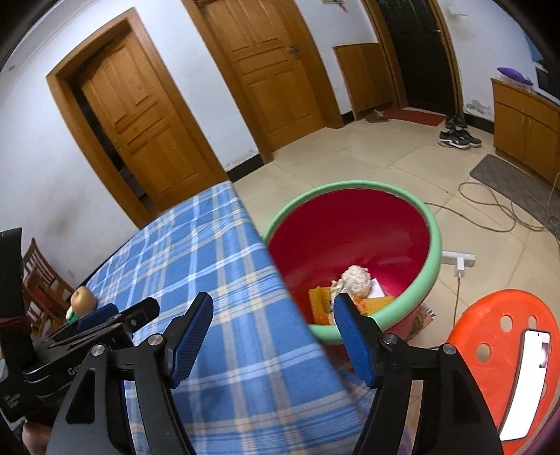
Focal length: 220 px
(1) Could you estimate how far the spot at (389, 116) is from the camera? Answer in cm. Answer in JSON.
Solution: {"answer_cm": 186}
(2) Measure the straight-line distance from the spot at (389, 116) to the spot at (329, 374). Answer in cm. Answer in JSON.
Solution: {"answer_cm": 256}
(3) What distance separates the spot at (170, 301) from the camera? Answer in cm. Answer in JSON.
Solution: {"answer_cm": 26}
(4) Is the spot at (139, 238) nearer to the camera than the spot at (240, 114), or the other way round? Answer in JSON.
Solution: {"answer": "spot at (139, 238)"}
(5) Estimate depth: the spot at (329, 374). Answer in cm. Answer in JSON.
Solution: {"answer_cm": 14}
